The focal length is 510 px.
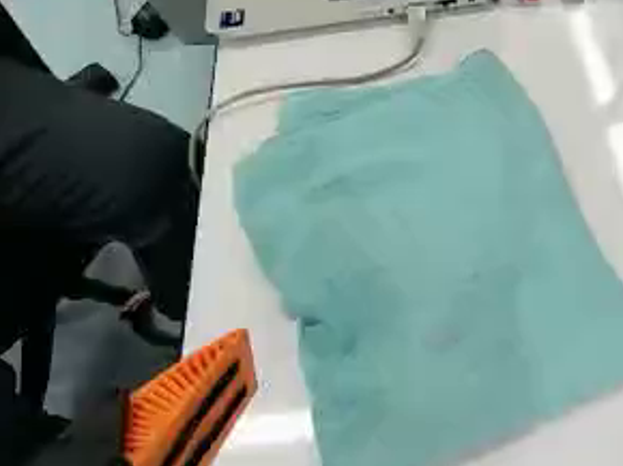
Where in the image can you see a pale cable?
(310, 84)

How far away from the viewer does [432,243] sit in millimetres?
270

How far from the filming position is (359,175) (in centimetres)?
31.3

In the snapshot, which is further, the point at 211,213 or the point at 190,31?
the point at 190,31

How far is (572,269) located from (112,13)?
1871 millimetres

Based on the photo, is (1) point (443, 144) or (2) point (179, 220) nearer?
(1) point (443, 144)

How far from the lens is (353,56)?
1.279 ft

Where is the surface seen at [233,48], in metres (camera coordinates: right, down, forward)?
(-0.057, -0.143, 0.424)

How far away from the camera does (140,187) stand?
24.68 inches

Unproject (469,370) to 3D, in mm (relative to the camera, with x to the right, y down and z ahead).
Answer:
(74, 66, 236)

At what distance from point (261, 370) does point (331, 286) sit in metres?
0.06

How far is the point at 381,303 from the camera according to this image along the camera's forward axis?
26.2cm

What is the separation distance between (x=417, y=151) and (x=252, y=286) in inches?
4.98

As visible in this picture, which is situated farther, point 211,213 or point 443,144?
point 211,213

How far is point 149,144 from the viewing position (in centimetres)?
62.4

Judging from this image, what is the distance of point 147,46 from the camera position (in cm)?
170.1

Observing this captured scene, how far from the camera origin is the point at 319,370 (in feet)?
0.87

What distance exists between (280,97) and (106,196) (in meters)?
0.32

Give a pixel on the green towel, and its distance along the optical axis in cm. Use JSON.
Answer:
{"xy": [439, 263], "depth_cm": 26.2}
